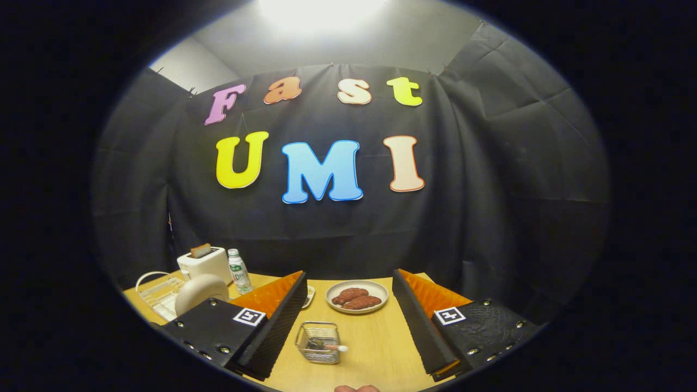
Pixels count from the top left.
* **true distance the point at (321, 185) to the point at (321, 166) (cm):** 9.2
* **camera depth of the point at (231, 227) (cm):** 69.6
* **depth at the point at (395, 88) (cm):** 78.4
